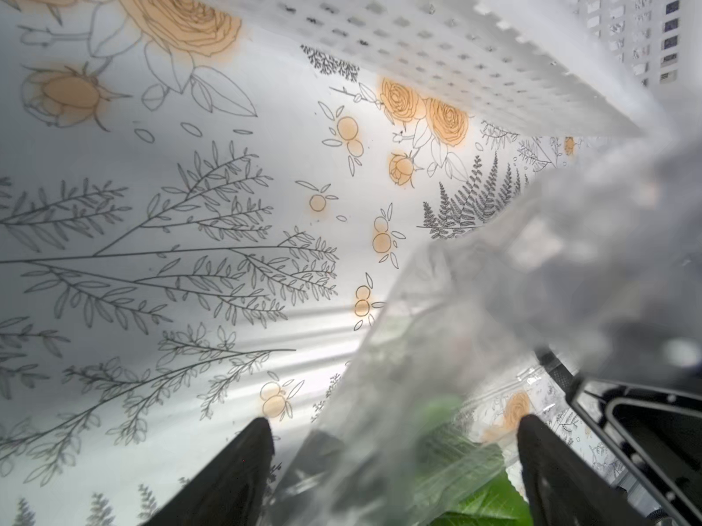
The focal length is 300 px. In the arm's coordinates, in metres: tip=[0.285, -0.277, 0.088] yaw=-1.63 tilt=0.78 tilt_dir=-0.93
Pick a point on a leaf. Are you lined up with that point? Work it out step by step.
Leaf: at (116, 33)
Where the gripper would land if lowered straight down: (309, 368)
Offset right in the image ≈ -0.072 m
Offset up in the image ≈ 0.127 m
Image right, in the arm's axes = (cos(yaw), sin(yaw)) = (cos(-1.63), sin(-1.63)) = (-0.059, -0.998)
Image up, in the arm's axes = (-sin(yaw), cos(yaw)) = (0.998, -0.059)
Move = offset right × image right + offset up × image up = -0.072 × (-0.059, -0.998) + 0.127 × (0.998, -0.059) = (0.131, 0.064) m
New position = tip + move = (0.285, -0.277) + (0.131, 0.064) = (0.416, -0.213) m
Length of the move = √(0.131² + 0.064²) = 0.146 m
Lined up (within 0.02 m)? 0.146 ≥ 0.02, so no
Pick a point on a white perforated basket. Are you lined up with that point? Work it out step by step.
White perforated basket: at (511, 59)
Where the gripper would land if lowered straight down: (309, 368)
Offset right in the image ≈ 0.048 m
Offset up in the image ≈ 0.123 m
Image right, in the arm's axes = (cos(yaw), sin(yaw)) = (cos(-1.63), sin(-1.63)) = (-0.059, -0.998)
Image up, in the arm's axes = (-sin(yaw), cos(yaw)) = (0.998, -0.059)
Move = offset right × image right + offset up × image up = 0.048 × (-0.059, -0.998) + 0.123 × (0.998, -0.059) = (0.120, -0.055) m
New position = tip + move = (0.285, -0.277) + (0.120, -0.055) = (0.405, -0.332) m
Length of the move = √(0.120² + (-0.055)²) = 0.132 m
Lined up (within 0.02 m)? 0.132 ≥ 0.02, so no
